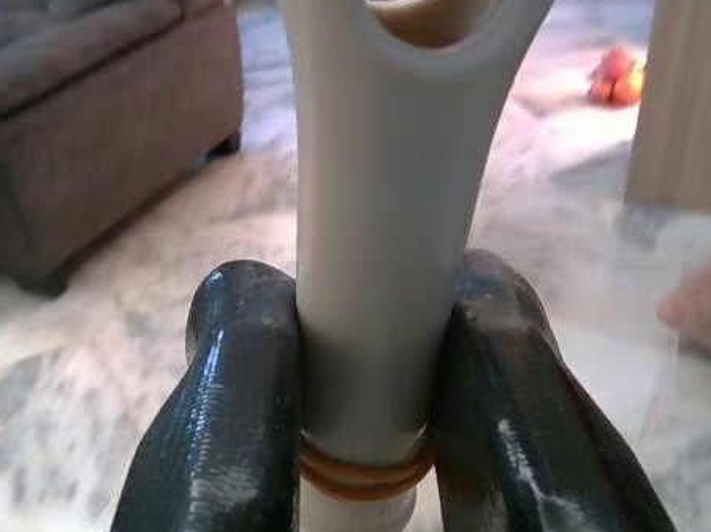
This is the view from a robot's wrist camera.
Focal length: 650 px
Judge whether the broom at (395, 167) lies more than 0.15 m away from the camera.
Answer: No
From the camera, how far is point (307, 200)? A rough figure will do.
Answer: About 0.07 m
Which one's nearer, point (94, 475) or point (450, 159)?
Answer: Point (450, 159)
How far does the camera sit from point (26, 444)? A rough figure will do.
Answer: About 1.16 m
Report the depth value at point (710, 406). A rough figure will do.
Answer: About 1.06 m
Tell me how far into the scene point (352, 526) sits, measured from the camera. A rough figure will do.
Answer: About 0.10 m
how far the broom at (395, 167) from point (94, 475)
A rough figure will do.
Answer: About 1.17 m
